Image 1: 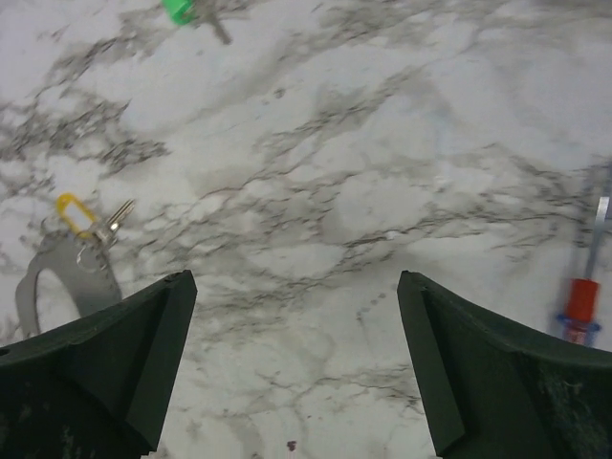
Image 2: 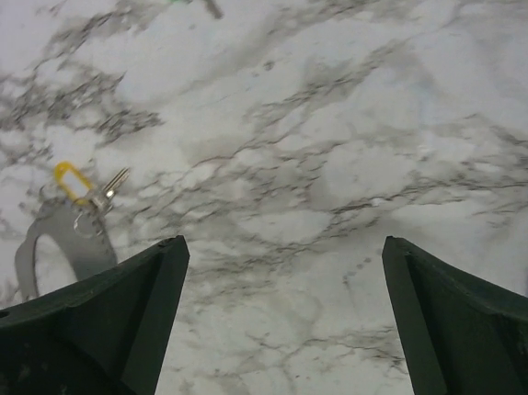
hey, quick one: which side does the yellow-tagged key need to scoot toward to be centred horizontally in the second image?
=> Right
